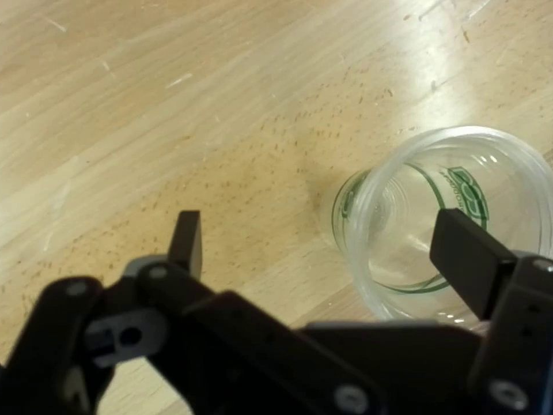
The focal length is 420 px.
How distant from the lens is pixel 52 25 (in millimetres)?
244

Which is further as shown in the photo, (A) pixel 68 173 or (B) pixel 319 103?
(B) pixel 319 103

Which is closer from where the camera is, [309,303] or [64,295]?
[64,295]

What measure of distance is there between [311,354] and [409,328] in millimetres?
28

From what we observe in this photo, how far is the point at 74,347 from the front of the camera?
82mm

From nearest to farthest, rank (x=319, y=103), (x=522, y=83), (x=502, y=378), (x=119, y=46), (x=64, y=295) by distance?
(x=502, y=378) → (x=64, y=295) → (x=119, y=46) → (x=319, y=103) → (x=522, y=83)

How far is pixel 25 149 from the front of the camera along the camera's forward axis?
0.248m

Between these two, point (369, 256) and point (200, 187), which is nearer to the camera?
point (200, 187)

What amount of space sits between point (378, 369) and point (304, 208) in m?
0.209

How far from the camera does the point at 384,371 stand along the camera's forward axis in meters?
0.081

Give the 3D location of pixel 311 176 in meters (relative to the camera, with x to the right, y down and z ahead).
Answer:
(0.023, -0.021, 0.287)

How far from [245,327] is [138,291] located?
36mm

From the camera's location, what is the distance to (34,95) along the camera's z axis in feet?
0.807

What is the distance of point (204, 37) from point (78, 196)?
0.126 metres

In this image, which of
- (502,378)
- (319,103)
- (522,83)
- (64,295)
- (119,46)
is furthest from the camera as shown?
(522,83)

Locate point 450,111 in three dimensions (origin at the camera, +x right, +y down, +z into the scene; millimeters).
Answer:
(121, -67, 303)

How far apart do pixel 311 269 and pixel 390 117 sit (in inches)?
4.62

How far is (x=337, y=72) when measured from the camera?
0.283 m

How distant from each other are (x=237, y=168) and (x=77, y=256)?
116 millimetres

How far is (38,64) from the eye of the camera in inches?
9.63

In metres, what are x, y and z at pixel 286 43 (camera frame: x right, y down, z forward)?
(0.006, -0.106, 0.274)

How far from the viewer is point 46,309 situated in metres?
0.092

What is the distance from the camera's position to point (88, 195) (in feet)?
0.847
